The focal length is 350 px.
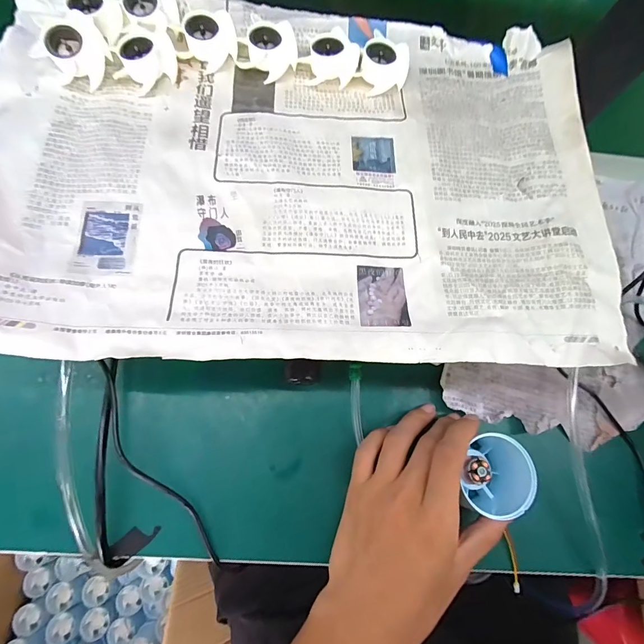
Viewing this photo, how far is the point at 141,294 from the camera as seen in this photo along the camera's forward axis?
19.6 centimetres

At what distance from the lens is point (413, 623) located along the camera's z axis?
0.202 m

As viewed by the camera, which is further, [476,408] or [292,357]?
[476,408]

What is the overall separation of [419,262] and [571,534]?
0.239 metres

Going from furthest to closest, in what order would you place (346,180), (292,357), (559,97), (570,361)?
(559,97)
(346,180)
(570,361)
(292,357)

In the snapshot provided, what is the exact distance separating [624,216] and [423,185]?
260 millimetres

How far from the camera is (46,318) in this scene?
7.07 inches

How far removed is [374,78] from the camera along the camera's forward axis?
258mm

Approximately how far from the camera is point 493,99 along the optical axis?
26.9cm

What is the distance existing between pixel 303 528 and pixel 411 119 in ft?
0.992

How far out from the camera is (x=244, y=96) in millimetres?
248

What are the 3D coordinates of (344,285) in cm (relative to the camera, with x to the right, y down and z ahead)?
(1.3, -2.2, 21.0)

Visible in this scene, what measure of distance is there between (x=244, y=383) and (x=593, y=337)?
0.234 meters

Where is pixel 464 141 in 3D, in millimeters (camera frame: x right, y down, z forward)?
(102, -130, 251)

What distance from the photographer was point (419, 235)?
224 mm

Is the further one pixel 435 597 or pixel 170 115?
pixel 170 115

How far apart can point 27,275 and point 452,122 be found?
0.947 ft

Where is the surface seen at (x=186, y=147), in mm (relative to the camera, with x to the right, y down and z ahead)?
(-89, -114, 229)

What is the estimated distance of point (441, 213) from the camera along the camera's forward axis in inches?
9.04

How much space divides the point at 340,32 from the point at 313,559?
1.227ft

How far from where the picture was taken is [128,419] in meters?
0.266

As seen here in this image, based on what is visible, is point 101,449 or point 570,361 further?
point 101,449

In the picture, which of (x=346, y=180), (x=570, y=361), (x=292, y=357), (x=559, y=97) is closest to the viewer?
(x=292, y=357)
